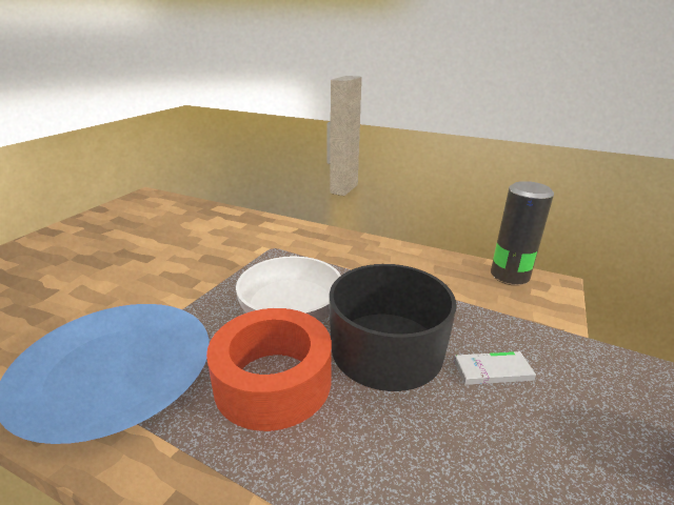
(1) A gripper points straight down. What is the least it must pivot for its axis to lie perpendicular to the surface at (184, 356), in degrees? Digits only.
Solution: 21
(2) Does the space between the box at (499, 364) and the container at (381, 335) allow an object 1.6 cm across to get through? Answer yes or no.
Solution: no
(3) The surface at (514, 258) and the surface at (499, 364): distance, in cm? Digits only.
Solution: 17.7
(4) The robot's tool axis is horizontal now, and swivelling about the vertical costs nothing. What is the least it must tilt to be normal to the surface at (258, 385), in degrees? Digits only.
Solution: 90
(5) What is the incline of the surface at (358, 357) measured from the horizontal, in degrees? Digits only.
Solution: 88
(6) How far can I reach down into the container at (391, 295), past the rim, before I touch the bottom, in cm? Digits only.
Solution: 6.7
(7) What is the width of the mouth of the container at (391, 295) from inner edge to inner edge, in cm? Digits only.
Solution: 11.9
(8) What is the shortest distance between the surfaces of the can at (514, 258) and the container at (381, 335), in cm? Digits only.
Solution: 15.2
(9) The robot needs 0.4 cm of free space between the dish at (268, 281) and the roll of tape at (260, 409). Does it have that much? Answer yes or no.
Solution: yes
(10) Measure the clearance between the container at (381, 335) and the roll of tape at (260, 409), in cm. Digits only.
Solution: 0.8
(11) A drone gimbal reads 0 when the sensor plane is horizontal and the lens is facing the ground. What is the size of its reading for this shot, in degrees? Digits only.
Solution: 61
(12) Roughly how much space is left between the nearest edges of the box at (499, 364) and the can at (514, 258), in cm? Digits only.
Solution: 14.4
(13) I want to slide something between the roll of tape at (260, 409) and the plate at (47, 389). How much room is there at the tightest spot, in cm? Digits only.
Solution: 1.1
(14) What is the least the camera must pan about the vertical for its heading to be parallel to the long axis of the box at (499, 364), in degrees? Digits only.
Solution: 84
